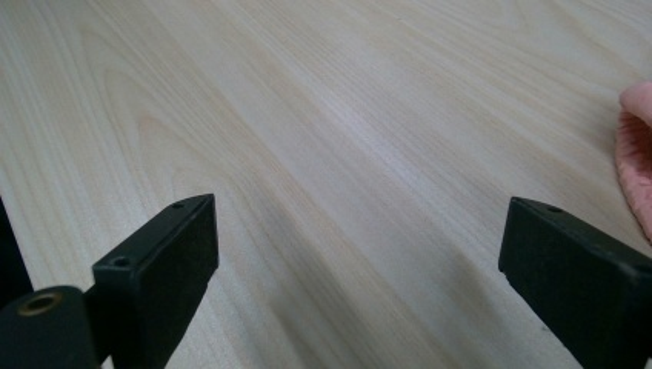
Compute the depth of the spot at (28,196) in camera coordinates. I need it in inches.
5.9 in
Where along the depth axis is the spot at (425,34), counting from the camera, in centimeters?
16.1 cm
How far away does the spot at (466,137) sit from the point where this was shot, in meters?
0.136 m
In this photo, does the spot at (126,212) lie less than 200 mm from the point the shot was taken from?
yep
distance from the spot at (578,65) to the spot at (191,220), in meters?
0.168 m
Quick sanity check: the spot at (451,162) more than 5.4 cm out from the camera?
yep
